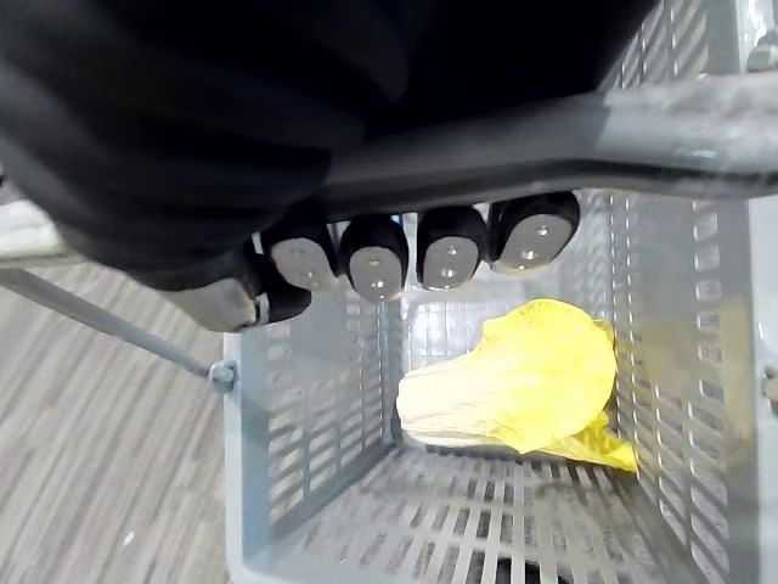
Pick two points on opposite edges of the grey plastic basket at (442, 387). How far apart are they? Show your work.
Real size ≈ 23.8 cm
Opposite edges: (237, 387), (757, 387)
Size in the image = 757 - 237 = 520 px
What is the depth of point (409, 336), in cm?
38.5
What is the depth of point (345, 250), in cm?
8.5
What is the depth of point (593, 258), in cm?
32.1
